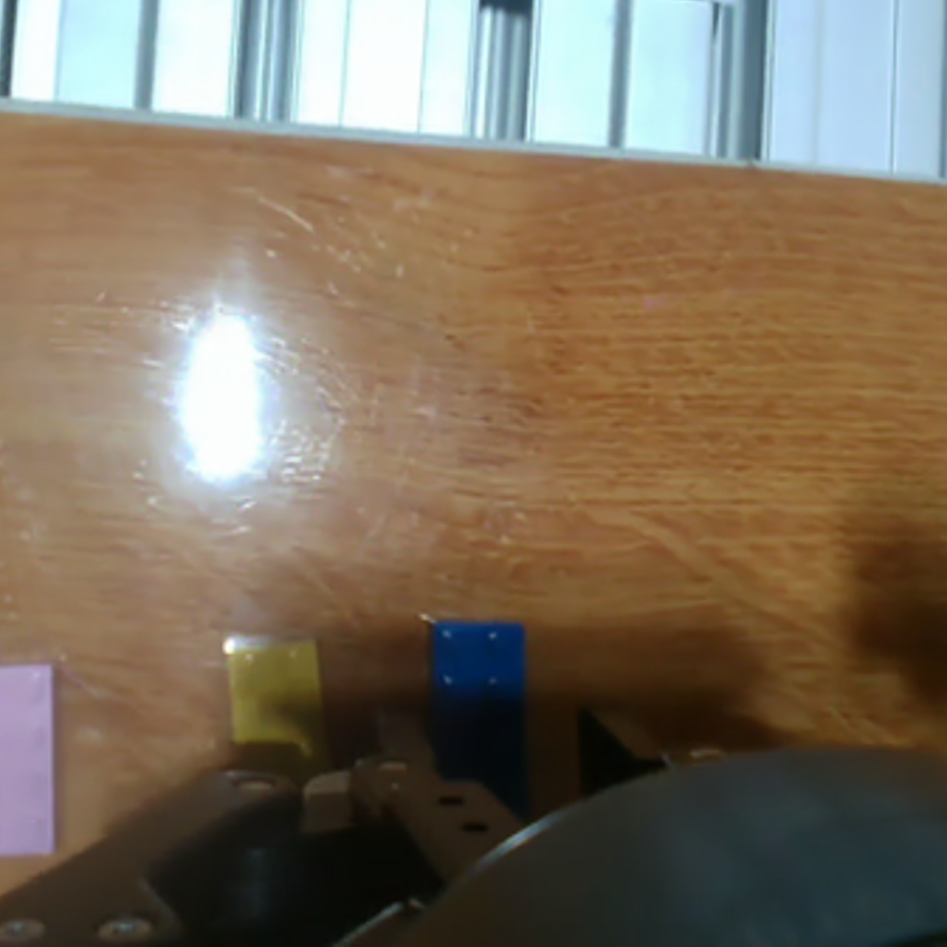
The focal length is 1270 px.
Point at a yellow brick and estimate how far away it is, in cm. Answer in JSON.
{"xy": [269, 691], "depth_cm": 22.8}
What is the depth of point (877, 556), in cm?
23.6
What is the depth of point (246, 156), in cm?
23.9
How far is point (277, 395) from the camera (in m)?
0.236
